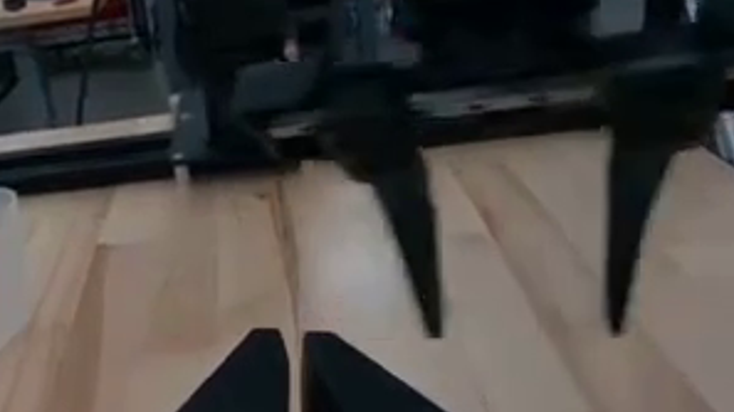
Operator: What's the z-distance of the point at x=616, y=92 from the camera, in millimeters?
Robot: 251 mm
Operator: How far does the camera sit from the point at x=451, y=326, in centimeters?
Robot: 46 cm
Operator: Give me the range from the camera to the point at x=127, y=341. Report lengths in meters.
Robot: 0.46 m
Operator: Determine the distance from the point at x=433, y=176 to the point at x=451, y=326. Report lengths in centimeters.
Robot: 22 cm
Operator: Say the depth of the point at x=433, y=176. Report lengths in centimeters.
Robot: 66 cm
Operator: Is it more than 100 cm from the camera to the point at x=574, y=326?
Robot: No
